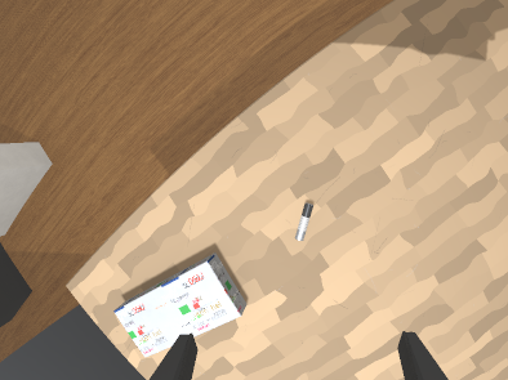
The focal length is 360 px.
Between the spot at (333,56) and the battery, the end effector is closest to the battery.
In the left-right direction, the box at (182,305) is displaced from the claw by 14 centimetres to the left.
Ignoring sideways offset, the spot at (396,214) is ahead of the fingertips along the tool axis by 27 centimetres.
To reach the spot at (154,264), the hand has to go left.
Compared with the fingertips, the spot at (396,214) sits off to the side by 12 centimetres to the right.
